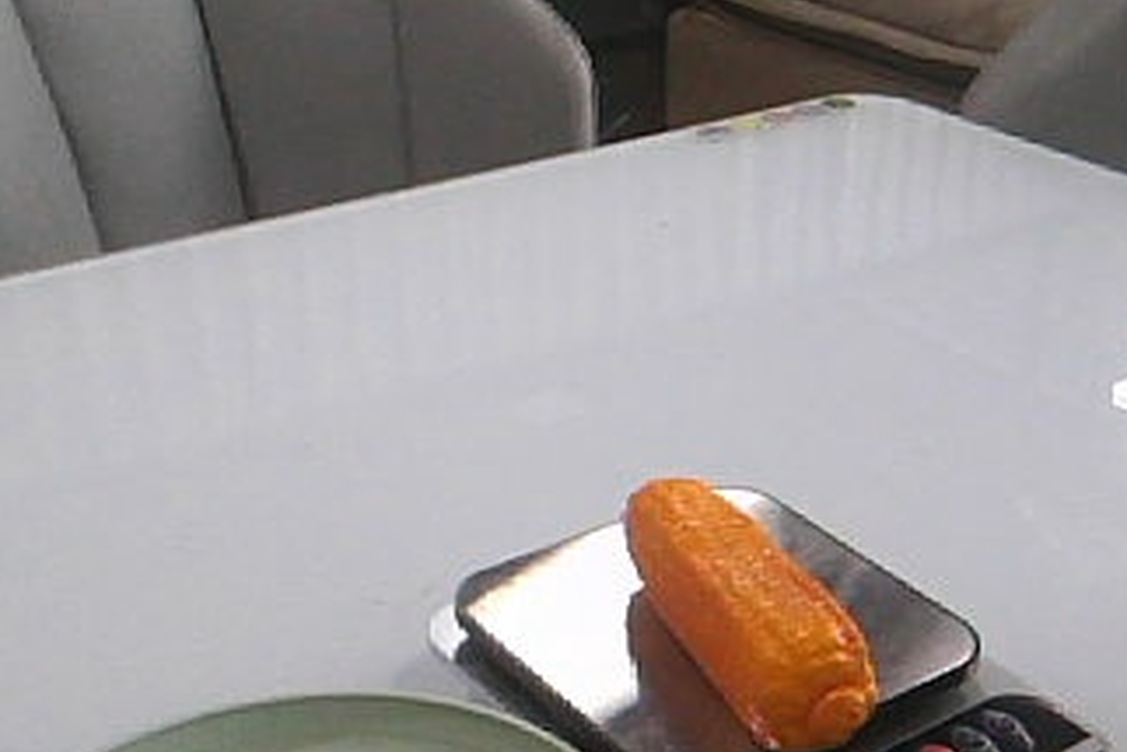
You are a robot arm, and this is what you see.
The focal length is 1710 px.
### Against the scale at [565, 638], is the corn positioned right or left in this shot?
right

### Quick one: the corn narrower than 10 centimetres? Write 1 for yes and 0 for no.
1

